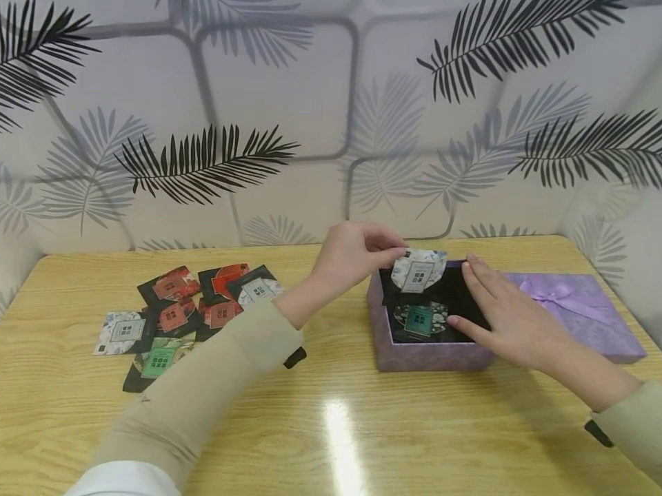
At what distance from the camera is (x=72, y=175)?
513 mm

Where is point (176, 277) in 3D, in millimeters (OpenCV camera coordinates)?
(-270, 56, 599)

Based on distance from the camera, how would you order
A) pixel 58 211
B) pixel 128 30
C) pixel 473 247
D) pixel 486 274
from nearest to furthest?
pixel 128 30
pixel 486 274
pixel 58 211
pixel 473 247

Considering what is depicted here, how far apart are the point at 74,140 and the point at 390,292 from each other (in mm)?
495

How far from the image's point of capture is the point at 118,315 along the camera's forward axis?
1.783 feet

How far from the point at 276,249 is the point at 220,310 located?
17.0 centimetres

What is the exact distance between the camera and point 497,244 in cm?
69.2

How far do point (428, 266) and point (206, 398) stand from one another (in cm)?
30.7

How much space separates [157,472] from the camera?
0.262m

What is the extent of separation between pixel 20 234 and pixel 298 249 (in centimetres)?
48.9

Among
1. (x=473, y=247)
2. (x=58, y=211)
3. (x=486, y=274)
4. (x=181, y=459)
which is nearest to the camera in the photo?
(x=181, y=459)

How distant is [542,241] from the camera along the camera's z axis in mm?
702

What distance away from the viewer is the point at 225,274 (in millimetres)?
606

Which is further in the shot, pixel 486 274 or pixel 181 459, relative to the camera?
pixel 486 274

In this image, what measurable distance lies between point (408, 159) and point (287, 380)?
40.5cm

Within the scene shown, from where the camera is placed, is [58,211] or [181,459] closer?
[181,459]

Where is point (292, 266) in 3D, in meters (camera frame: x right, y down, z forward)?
(-0.068, 0.036, 0.625)

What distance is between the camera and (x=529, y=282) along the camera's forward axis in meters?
0.587

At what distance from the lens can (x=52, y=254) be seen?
629 millimetres

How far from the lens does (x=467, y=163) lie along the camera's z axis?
580mm

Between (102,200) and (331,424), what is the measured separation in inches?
20.36

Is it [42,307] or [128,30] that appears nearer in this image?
[128,30]

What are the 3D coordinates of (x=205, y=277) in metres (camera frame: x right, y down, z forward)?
(-0.218, 0.057, 0.603)
